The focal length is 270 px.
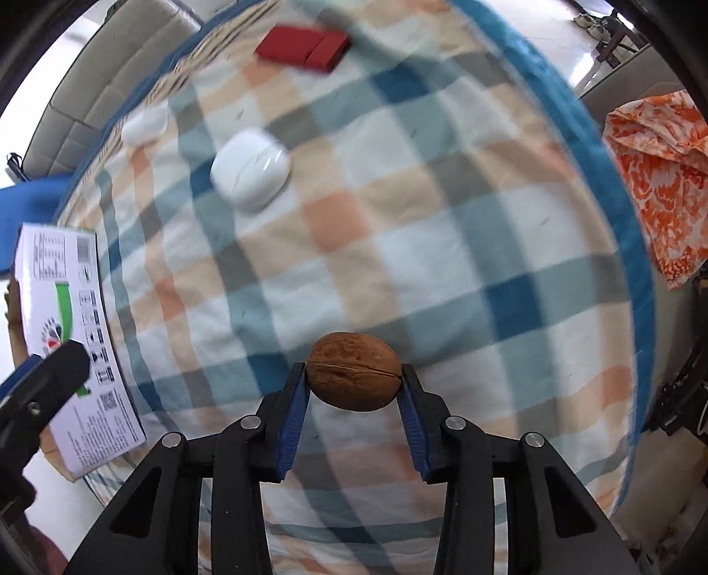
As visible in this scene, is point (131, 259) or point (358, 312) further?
point (131, 259)

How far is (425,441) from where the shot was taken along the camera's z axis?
71 mm

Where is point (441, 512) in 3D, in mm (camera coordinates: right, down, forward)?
(63, 147, 140)

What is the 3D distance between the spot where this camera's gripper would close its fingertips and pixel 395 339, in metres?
0.03

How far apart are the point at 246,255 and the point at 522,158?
17.1 centimetres

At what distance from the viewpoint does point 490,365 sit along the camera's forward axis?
0.13 meters

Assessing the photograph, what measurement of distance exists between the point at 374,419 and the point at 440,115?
177 millimetres

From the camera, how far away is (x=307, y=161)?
0.14 m

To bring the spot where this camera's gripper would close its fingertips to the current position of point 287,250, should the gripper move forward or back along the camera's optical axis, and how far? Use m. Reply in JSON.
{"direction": "forward", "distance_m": 0.021}

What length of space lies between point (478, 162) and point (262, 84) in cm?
15.7

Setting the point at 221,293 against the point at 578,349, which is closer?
the point at 578,349

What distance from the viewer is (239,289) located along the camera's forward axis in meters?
0.16

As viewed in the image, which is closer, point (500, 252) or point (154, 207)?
point (500, 252)

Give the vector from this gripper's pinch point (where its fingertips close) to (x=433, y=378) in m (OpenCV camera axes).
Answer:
(0.043, 0.005, 0.008)

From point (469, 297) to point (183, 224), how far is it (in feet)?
0.64

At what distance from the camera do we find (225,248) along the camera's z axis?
16.1 cm

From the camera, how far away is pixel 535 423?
12.3 cm

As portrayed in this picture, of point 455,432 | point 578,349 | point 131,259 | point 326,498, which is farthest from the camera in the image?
point 131,259

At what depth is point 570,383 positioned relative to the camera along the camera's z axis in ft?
0.38

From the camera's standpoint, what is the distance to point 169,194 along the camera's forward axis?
0.17 metres

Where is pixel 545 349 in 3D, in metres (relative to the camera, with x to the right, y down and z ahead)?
(0.106, 0.026, 0.120)

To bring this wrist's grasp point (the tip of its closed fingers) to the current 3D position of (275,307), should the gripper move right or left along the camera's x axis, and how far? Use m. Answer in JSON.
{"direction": "left", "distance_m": 0.046}

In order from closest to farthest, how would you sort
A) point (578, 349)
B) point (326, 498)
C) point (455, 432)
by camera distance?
point (455, 432), point (578, 349), point (326, 498)

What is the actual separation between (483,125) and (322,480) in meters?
0.24

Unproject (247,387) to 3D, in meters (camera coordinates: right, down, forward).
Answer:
(-0.069, 0.057, 0.166)

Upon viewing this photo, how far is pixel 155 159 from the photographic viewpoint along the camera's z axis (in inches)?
6.74

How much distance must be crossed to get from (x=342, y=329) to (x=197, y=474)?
102 millimetres
